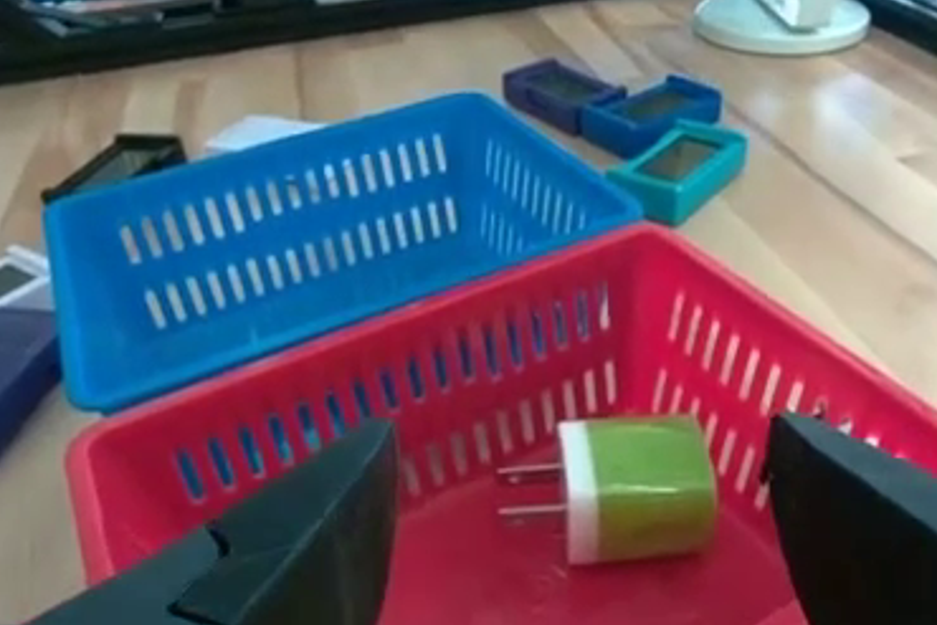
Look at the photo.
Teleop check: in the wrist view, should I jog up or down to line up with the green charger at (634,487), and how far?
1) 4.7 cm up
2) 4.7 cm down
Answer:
2)
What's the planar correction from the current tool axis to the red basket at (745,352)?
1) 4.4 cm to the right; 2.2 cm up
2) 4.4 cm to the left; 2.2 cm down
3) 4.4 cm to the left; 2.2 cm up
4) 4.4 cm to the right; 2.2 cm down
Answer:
4)
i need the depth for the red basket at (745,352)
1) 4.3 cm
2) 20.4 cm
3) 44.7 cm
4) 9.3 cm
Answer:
2)
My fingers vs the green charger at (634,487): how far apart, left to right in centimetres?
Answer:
1.5 cm to the right
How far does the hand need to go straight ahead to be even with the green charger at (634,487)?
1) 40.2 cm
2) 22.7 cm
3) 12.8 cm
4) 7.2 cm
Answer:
4)
